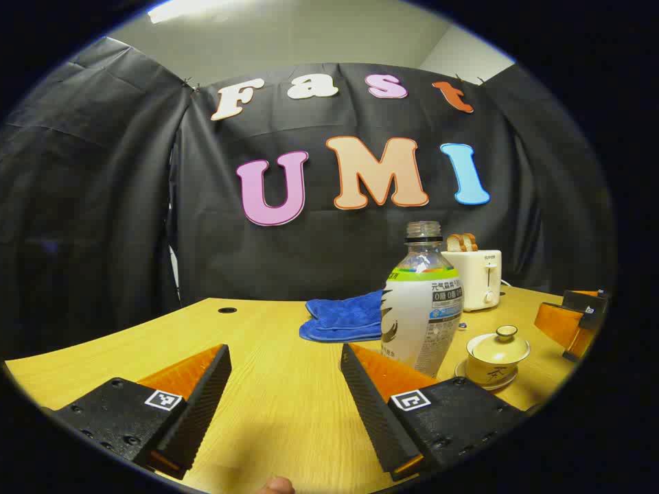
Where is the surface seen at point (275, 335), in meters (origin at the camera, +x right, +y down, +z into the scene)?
(-0.104, 0.208, 0.407)

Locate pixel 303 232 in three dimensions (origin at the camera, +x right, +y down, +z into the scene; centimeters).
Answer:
(-8.9, -5.7, 74.0)

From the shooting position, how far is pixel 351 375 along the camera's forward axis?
122 mm

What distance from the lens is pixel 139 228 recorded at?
2.034 ft

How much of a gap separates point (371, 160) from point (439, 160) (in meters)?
0.30

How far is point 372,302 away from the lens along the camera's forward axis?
54.3 centimetres

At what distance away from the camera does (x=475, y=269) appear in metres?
0.43

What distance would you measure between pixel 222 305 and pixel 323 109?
0.94 m

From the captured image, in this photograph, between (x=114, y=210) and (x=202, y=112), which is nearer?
(x=114, y=210)

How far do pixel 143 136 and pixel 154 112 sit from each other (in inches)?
7.42

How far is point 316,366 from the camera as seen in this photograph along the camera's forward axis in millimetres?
291

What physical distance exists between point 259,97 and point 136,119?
608 mm

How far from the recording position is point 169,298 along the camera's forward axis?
0.72 m

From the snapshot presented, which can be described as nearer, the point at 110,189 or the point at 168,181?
the point at 110,189

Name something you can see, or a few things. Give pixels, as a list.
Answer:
- teacup (494,357)
- water bottle (422,302)

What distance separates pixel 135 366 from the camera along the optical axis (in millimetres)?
197

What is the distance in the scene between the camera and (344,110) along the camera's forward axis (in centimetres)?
74.5
